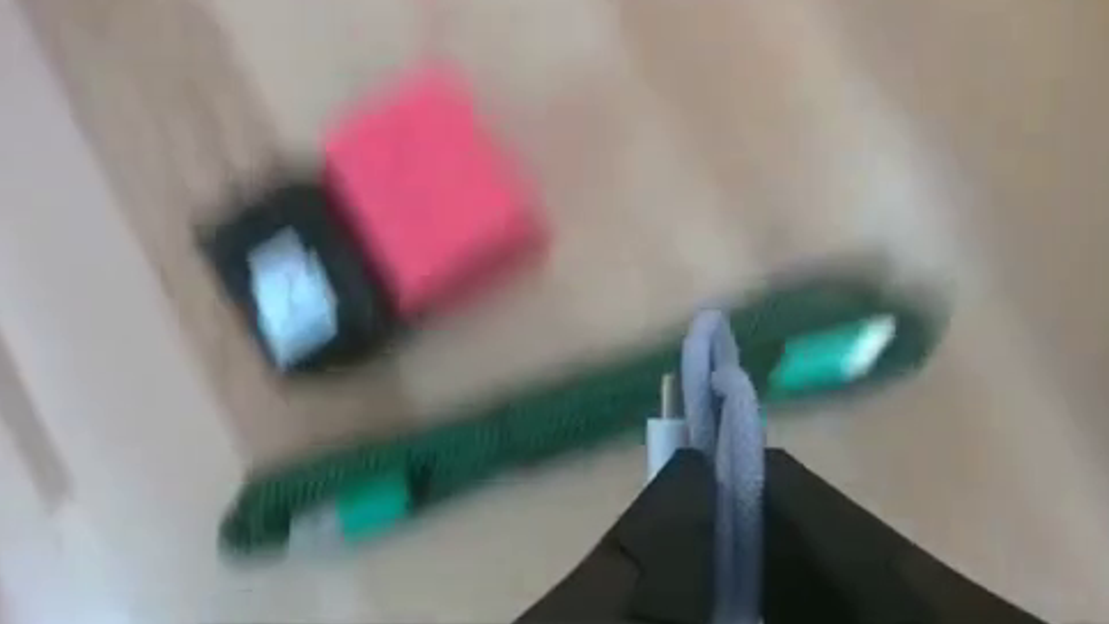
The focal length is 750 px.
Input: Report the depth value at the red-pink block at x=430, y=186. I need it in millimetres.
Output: about 147 mm
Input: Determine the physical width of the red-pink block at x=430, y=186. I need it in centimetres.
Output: about 3.3 cm
